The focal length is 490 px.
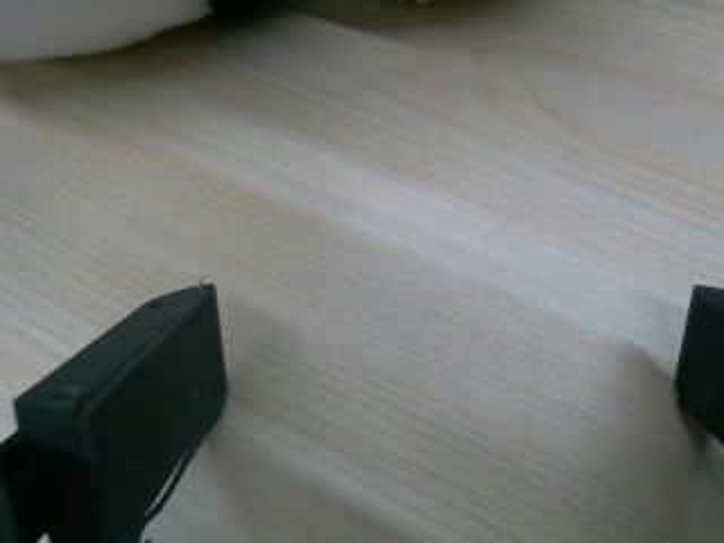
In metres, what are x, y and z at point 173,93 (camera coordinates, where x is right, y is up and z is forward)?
(-0.052, 0.050, 0.142)

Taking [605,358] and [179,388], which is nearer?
[179,388]

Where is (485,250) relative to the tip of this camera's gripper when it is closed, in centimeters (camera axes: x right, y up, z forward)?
(0.9, 1.1, 0.0)

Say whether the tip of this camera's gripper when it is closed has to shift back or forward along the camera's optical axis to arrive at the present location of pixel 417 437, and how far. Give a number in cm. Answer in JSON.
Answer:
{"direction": "back", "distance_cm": 1.7}

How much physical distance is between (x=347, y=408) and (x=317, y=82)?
0.300ft

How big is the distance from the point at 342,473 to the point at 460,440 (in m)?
0.02

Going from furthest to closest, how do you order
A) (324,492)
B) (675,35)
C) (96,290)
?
(675,35) > (96,290) > (324,492)

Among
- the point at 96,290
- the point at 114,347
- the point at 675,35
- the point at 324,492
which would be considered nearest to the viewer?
the point at 114,347

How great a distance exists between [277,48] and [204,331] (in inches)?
4.03

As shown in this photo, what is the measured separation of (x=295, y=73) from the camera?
143 millimetres

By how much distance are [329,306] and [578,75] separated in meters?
0.10

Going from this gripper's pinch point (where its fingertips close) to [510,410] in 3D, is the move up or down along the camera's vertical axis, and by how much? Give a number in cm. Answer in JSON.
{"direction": "down", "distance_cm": 2.1}

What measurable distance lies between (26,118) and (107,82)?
0.075 ft

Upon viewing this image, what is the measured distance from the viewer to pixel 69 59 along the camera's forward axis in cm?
15.2

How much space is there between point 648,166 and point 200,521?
127 millimetres

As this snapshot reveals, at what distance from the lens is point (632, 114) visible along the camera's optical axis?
0.13 meters

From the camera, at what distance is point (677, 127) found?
0.404ft

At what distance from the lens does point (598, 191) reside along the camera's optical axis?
0.12 m

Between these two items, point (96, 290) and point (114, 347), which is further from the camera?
point (96, 290)

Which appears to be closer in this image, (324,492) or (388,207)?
(324,492)

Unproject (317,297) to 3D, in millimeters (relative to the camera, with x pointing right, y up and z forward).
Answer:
(-9, -6, 109)

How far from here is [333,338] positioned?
0.10 metres

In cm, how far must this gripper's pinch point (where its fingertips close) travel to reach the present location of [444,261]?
0.9

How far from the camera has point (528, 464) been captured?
0.293 ft

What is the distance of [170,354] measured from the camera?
71 millimetres

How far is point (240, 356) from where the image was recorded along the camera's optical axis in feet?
0.34

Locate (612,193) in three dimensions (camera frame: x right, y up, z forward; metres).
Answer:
(0.062, 0.019, 0.116)
